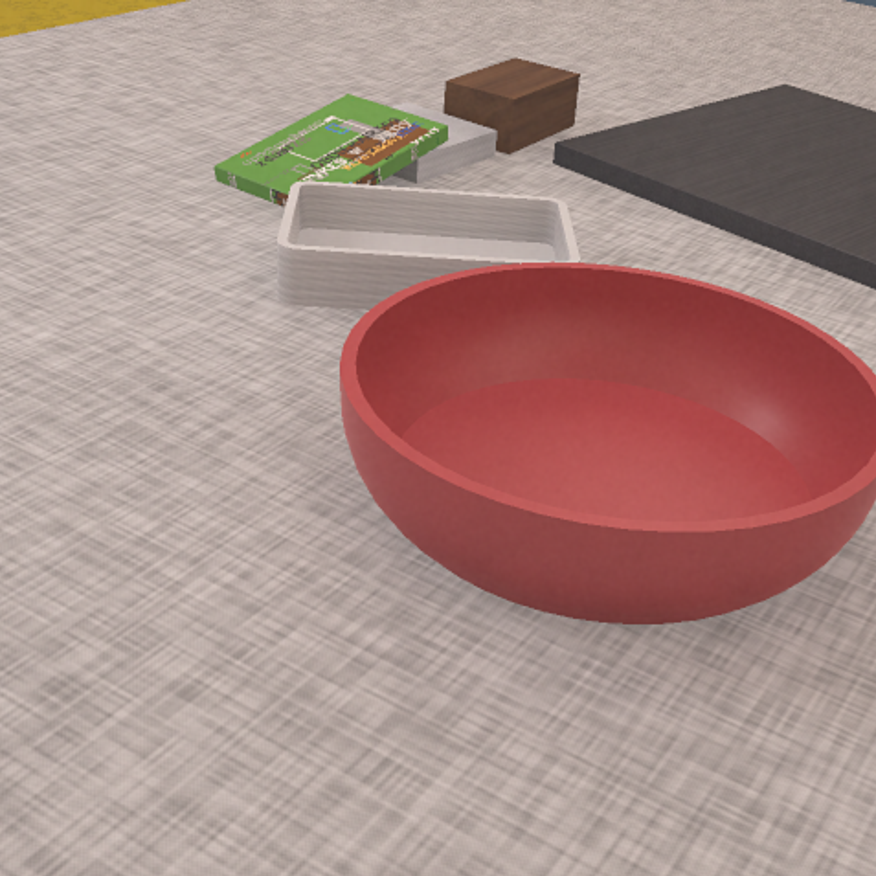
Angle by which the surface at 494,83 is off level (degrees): 1
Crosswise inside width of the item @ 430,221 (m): 0.059
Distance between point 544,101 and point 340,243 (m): 0.174
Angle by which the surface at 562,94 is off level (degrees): 90
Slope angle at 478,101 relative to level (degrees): 89
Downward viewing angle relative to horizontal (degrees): 31
